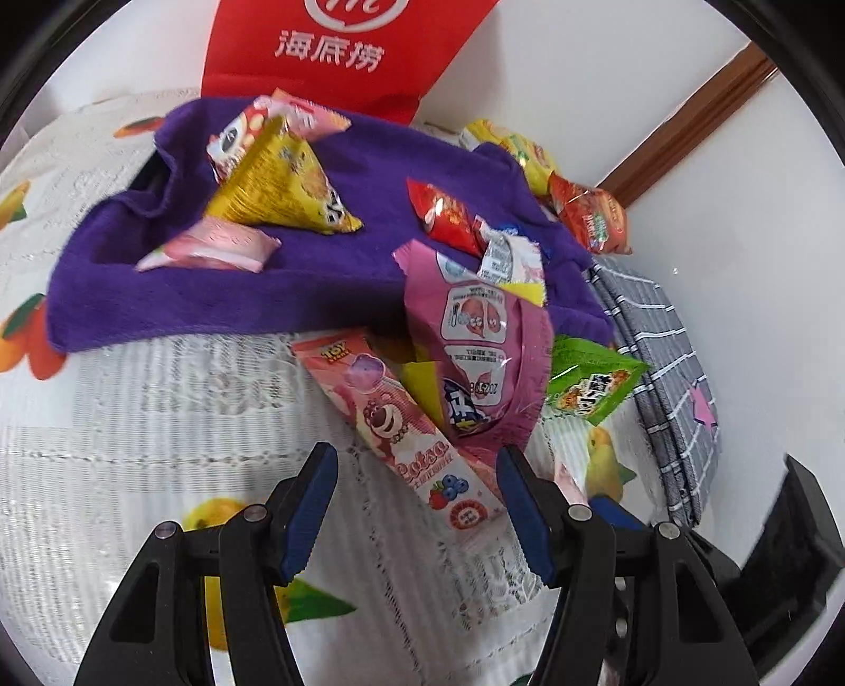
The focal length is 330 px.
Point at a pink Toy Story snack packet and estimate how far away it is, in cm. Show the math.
Pixel: (341, 360)
Endpoints: (371, 448), (420, 409)
Apparent size = √((420 − 371)² + (448 − 409)²) = 63 px
Physical size ≈ 2.6 cm
Depth = focal length × physical size ÷ apparent size = 330 × 2.6 ÷ 63 = 13.6 cm
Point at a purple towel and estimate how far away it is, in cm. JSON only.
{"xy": [321, 282], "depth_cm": 12.6}
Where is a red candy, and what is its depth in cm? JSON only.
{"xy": [447, 220], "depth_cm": 21.1}
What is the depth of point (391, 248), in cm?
19.8
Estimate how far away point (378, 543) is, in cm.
12.4
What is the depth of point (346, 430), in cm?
14.2
